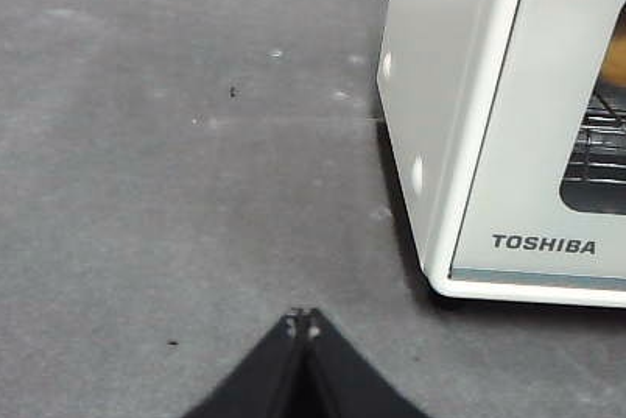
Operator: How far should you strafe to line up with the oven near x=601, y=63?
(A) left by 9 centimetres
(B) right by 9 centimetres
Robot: B
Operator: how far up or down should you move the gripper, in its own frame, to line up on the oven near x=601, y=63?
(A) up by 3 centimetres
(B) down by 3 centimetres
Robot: A
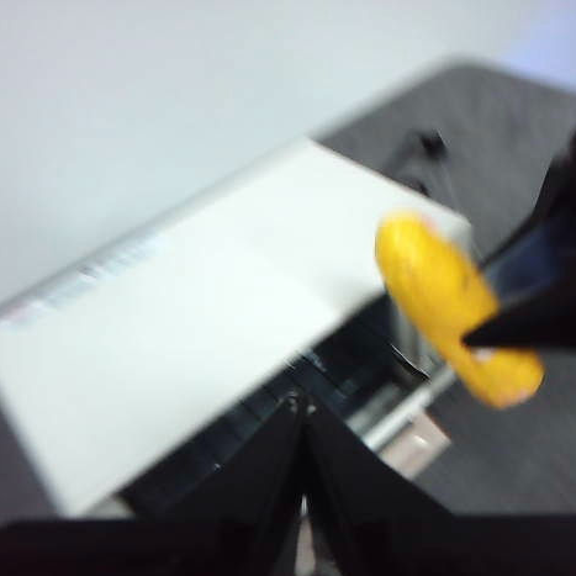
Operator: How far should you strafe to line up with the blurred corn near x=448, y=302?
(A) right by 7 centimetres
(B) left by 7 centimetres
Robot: A
